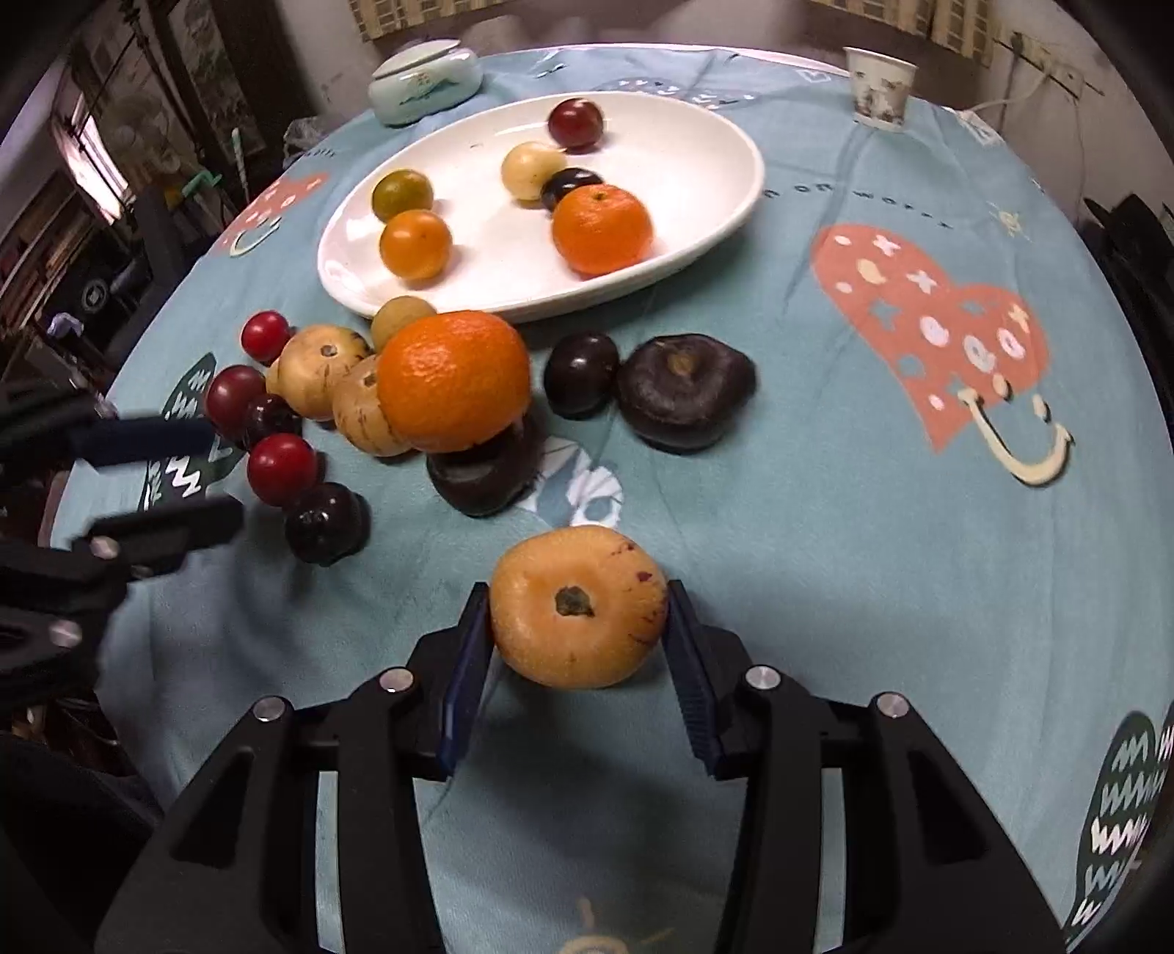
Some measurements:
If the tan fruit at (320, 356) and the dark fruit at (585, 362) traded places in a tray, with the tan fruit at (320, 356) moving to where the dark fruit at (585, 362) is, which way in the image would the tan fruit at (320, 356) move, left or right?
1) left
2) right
2) right
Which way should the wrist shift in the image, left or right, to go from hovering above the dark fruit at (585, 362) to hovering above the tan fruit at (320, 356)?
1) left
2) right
1) left
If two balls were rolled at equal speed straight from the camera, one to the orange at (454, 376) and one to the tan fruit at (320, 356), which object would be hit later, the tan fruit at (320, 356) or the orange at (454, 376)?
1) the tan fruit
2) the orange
1) the tan fruit
